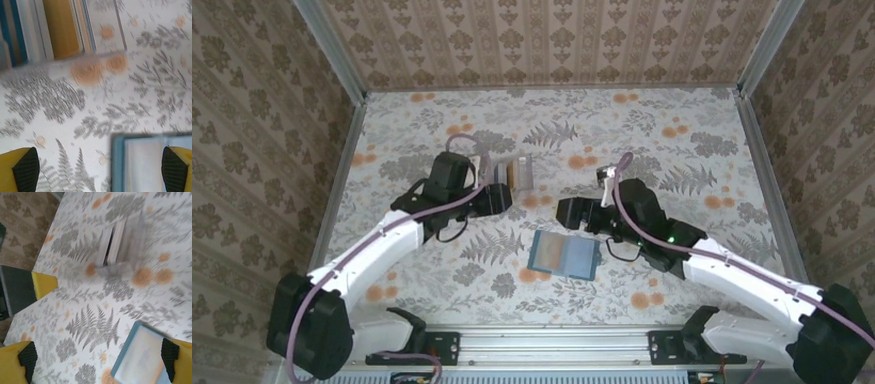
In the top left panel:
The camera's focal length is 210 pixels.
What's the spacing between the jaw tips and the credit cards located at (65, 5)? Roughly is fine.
roughly 12cm

